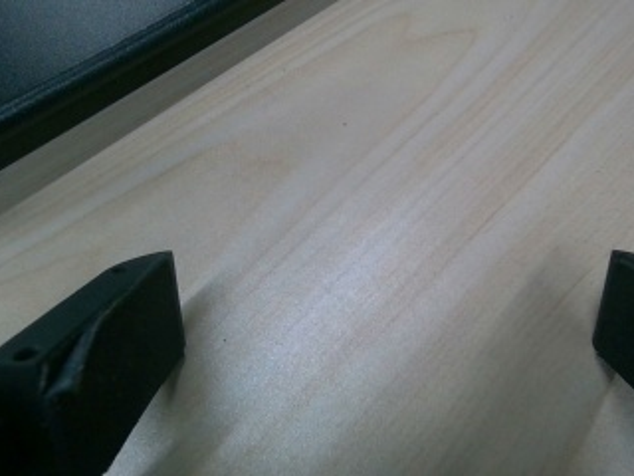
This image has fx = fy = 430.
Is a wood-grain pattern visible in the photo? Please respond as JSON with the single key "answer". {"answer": "yes"}
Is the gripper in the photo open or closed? Open
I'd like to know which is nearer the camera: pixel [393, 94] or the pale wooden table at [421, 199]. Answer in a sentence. Depth-wise, of pixel [393, 94] and the pale wooden table at [421, 199], the nearer is the pale wooden table at [421, 199].
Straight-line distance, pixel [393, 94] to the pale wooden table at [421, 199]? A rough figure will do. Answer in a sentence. Taking depth into account, pixel [393, 94] and the pale wooden table at [421, 199] are 4 cm apart.
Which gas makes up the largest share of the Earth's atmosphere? Nitrogen
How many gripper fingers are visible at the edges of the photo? Two
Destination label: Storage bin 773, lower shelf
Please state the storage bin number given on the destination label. 773
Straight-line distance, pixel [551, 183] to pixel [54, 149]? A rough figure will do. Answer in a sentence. The straight-line distance between pixel [551, 183] and pixel [54, 149] is 15 cm.
